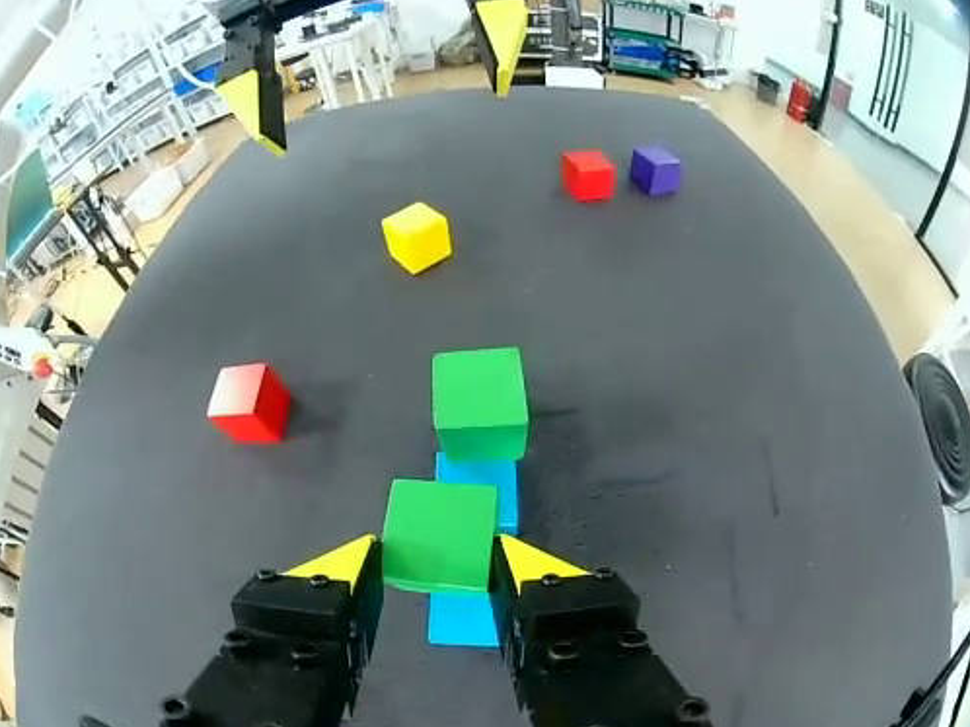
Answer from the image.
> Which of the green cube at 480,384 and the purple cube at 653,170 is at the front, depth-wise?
green cube
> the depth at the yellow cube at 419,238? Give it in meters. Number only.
0.238
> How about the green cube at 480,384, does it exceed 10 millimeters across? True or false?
true
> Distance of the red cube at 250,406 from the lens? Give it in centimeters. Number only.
17.9
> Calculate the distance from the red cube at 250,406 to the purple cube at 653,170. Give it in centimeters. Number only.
32.2
